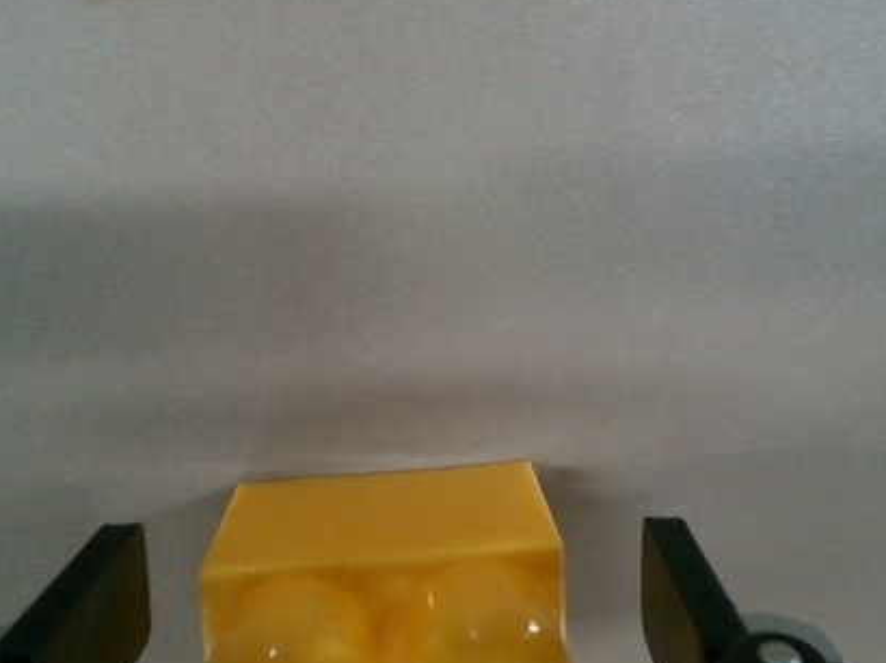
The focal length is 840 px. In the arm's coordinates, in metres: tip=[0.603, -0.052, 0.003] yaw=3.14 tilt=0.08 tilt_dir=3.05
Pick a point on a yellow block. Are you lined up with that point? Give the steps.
Yellow block: at (366, 599)
Spot straight below the gripper: (399, 537)
Offset right in the picture ≈ -0.006 m
Offset up in the picture ≈ -0.001 m
Picture right, in the arm's axes = (cos(yaw), sin(yaw)) = (cos(3.14), sin(3.14)) = (-1.000, 0.002)
Picture up, in the arm's axes = (-sin(yaw), cos(yaw)) = (-0.002, -1.000)
Move = offset right · picture right + offset up · picture up = -0.006 · (-1.000, 0.002) + (-0.001) · (-0.002, -1.000) = (0.006, 0.001) m
Goal = tip + move = (0.603, -0.052) + (0.006, 0.001) = (0.609, -0.051) m
Length of the move = √(0.006² + 0.001²) = 0.006 m
Lined up (within 0.02 m)? 0.006 < 0.02, so yes
